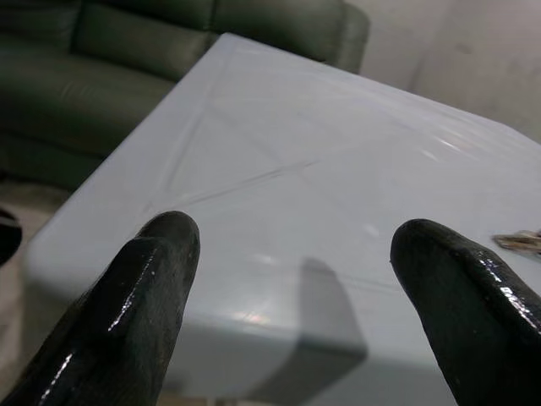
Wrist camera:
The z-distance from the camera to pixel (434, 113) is 685 millimetres.
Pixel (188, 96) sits 300 millimetres from the camera.
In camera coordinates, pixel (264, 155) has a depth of 238 millimetres.
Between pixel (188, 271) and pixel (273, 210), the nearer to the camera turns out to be pixel (188, 271).
